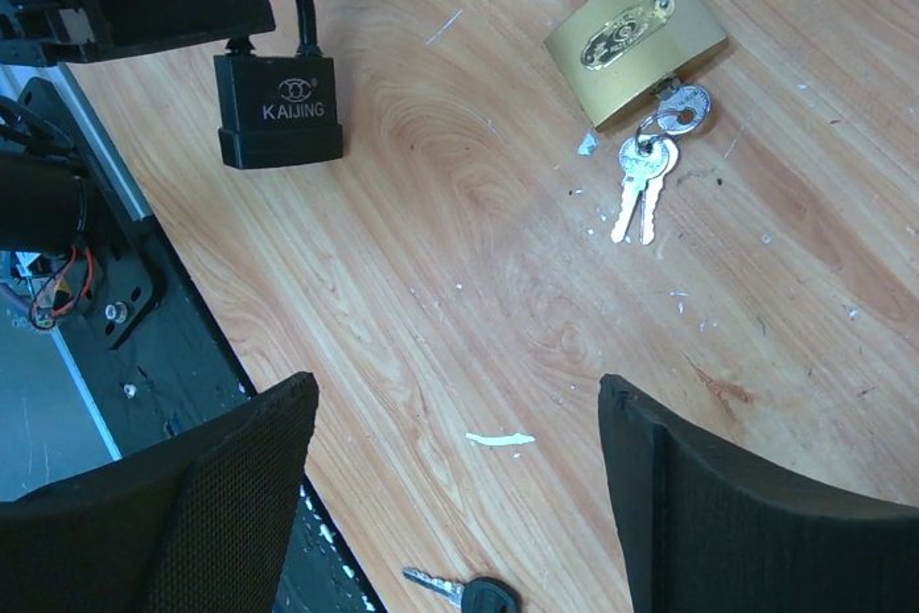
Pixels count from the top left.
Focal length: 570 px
From the camera, which is not to the right of the other, the brass padlock at (627, 42) or the small key at (487, 601)?

the small key

Reading the scene right to left like a line of text, which comes first, the brass padlock at (627, 42) or the small key at (487, 601)?

the brass padlock

With pixel rows counted downward from the top edge, which has the larger row number, the brass padlock at (627, 42) or the small key at (487, 601)?

the small key

